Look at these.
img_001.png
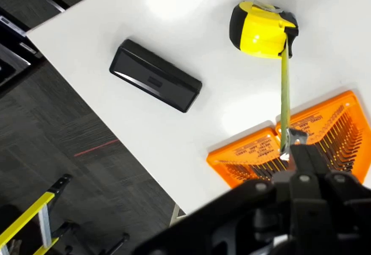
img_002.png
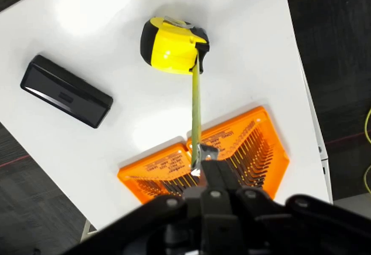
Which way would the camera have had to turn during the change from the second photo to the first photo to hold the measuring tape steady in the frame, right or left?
right
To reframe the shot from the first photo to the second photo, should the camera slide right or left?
right
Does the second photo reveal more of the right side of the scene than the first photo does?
yes
